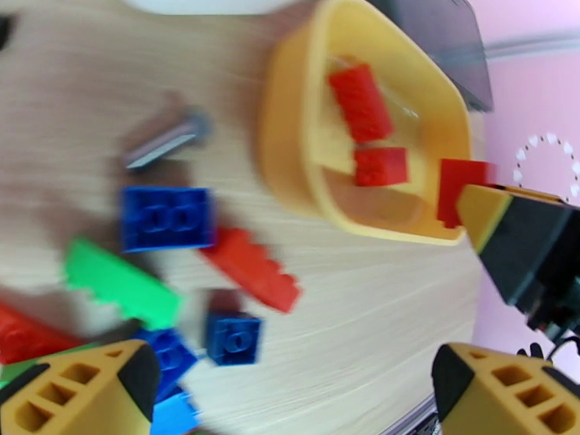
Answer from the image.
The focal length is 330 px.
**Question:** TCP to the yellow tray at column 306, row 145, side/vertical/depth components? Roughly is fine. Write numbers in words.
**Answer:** zero centimetres to the right, four centimetres up, ten centimetres forward

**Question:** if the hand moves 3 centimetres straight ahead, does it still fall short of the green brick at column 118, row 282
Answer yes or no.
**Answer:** yes

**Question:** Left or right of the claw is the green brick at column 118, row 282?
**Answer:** left

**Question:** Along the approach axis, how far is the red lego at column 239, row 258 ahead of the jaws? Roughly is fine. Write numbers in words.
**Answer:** eight centimetres

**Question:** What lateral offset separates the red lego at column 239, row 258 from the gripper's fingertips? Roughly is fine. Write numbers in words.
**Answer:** three centimetres to the left

